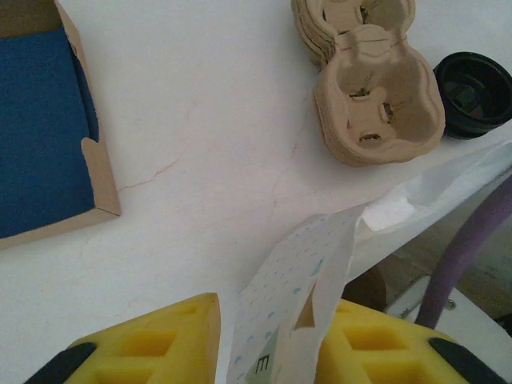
how far is the loose black lid from the camera along each axis (x right, y down, z forward)? give three numbers in millimeters.
=> (240, -118, 343)
